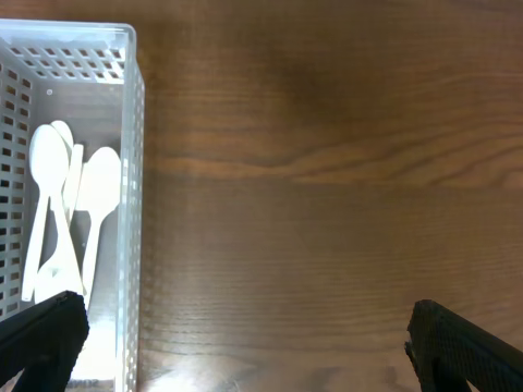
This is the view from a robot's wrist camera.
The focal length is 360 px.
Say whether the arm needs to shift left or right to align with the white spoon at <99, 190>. left
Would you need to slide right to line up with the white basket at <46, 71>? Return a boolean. false
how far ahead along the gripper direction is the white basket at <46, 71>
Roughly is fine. 26 centimetres
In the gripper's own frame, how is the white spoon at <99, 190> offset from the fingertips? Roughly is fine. 14 centimetres to the left, 6 centimetres down, 23 centimetres forward
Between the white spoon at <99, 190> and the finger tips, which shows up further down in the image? the finger tips
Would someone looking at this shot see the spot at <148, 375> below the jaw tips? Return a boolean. true
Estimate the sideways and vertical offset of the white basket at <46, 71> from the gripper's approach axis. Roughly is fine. 18 centimetres to the left, 4 centimetres up
